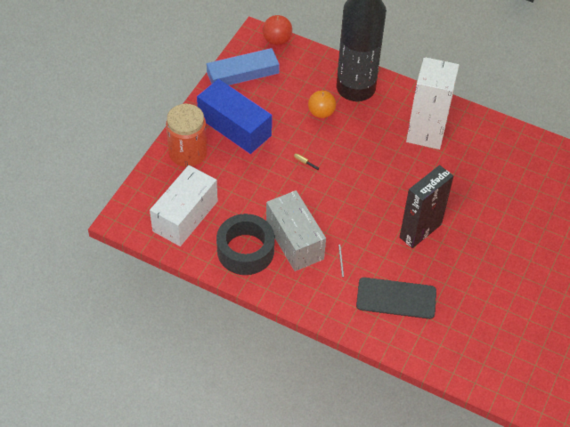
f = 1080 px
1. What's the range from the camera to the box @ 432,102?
219 centimetres
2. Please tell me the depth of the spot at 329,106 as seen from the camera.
230 centimetres
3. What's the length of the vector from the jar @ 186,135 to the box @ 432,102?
50 centimetres
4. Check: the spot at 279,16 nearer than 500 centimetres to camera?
yep
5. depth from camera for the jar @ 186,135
217 centimetres
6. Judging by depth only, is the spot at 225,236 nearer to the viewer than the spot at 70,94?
yep
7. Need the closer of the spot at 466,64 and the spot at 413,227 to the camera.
the spot at 413,227
